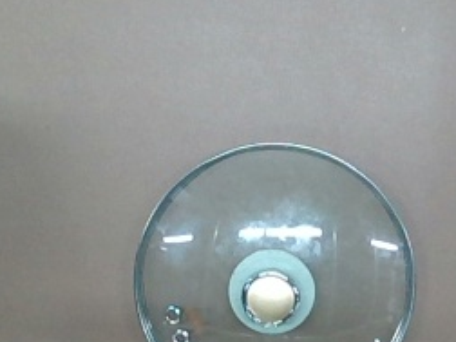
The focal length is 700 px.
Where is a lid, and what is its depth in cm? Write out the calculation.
Pixel: (275, 259)
Edge pixels: (136, 282), (413, 282)
Apparent size = 413 - 136 = 277 px
Physical size ≈ 23.7 cm
Depth = focal length · physical size / apparent size = 700 · 23.7 / 277 = 59.9 cm
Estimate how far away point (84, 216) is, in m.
0.60
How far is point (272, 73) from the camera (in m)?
0.58
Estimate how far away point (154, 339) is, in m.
0.61
